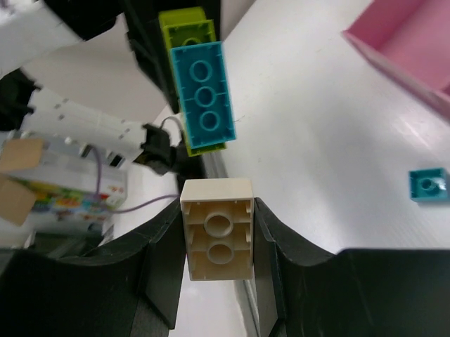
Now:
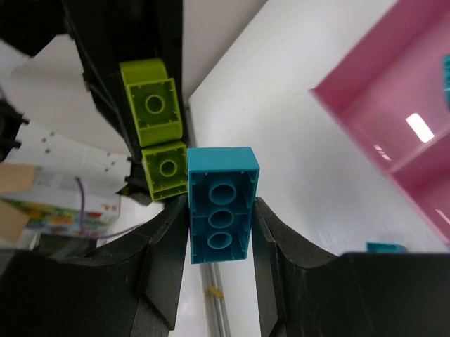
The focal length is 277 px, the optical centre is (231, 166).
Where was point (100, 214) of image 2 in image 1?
[107, 196]
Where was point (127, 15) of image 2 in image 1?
out of view
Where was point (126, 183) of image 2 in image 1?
[142, 150]
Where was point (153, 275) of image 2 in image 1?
on the gripper
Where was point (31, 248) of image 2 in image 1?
[26, 247]
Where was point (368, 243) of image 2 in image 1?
[410, 172]
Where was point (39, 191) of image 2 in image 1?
[45, 171]
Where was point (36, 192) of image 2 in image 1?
[42, 172]
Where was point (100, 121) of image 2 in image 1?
[107, 98]
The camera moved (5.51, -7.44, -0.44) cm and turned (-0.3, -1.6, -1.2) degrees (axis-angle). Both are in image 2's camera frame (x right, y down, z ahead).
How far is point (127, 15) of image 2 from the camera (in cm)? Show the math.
In image 1: out of view, so can't triangulate
Depth ≈ 20.5 cm
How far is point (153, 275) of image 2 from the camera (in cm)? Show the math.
In image 1: it moves with the camera, so can't triangulate
Depth ≈ 7.8 cm
